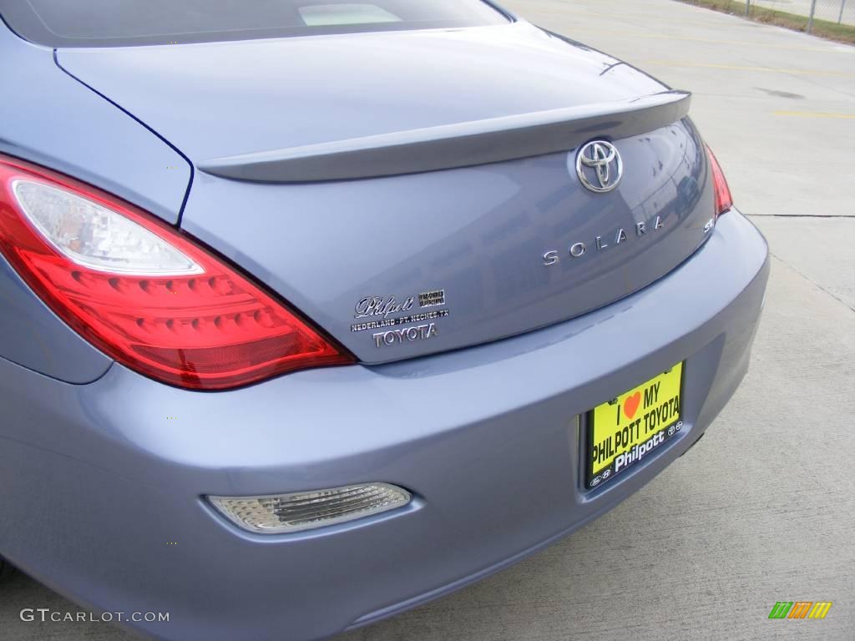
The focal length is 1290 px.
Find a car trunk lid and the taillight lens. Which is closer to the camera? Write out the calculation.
Car trunk lid: at (422, 177), depth ≈ 212.4 cm
Taillight lens: at (719, 185), depth ≈ 286.8 cm
Depths: 212.4 < 286.8
Closer: car trunk lid
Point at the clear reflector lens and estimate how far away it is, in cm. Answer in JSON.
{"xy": [311, 507], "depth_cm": 203.0}
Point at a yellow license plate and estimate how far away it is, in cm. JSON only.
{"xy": [633, 426], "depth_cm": 238.6}
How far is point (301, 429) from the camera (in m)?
1.996
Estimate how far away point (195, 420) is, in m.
1.982
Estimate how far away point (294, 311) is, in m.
2.042
